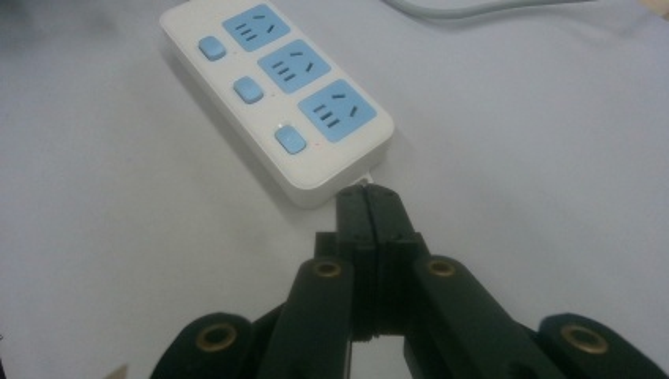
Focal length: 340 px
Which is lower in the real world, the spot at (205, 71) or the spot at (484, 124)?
spot at (484, 124)
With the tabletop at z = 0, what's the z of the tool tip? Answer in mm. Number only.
84
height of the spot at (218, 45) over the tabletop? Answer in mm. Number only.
32
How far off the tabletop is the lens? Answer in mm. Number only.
188
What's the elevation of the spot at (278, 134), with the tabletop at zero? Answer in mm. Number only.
29
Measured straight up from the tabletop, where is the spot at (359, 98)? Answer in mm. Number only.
29
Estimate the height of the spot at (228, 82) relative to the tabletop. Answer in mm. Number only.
28
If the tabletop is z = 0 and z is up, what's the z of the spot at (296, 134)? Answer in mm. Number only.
29
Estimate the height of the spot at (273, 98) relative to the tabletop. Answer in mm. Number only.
29
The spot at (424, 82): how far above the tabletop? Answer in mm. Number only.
0
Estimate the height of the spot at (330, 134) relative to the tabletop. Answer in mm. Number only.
29
